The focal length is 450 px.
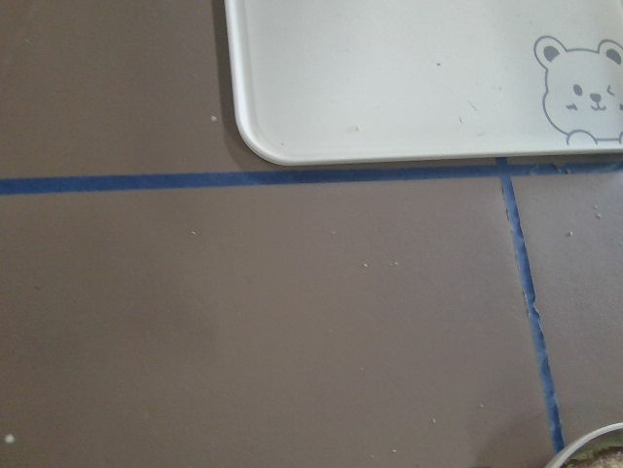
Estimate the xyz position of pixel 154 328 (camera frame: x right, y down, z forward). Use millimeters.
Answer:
(-90, 52, 260)

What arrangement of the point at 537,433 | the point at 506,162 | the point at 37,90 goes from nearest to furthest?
the point at 37,90, the point at 537,433, the point at 506,162

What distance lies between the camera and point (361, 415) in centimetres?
27.7

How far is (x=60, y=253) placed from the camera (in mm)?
257

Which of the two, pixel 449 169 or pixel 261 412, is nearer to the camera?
pixel 261 412

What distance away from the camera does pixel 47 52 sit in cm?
28.0

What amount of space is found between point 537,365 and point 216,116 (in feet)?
0.909

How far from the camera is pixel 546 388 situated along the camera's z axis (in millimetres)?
312

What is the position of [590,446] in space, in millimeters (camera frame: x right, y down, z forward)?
(185, 139, 300)

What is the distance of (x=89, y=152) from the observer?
10.74 inches

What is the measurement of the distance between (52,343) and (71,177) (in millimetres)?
95

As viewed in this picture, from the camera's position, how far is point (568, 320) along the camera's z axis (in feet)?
1.079

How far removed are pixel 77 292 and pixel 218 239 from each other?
84 mm

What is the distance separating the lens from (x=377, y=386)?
28.4cm

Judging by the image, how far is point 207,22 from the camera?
311mm

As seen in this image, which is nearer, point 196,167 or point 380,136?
point 196,167

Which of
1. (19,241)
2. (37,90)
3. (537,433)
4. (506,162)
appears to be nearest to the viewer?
(19,241)

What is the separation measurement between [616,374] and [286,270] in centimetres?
25.5

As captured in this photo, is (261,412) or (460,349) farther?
(460,349)

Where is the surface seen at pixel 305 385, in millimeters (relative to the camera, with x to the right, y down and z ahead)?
(-4, 90, 273)

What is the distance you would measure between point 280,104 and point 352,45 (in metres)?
0.077

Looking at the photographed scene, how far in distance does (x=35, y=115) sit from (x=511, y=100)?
1.105 ft

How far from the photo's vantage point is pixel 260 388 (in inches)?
10.49
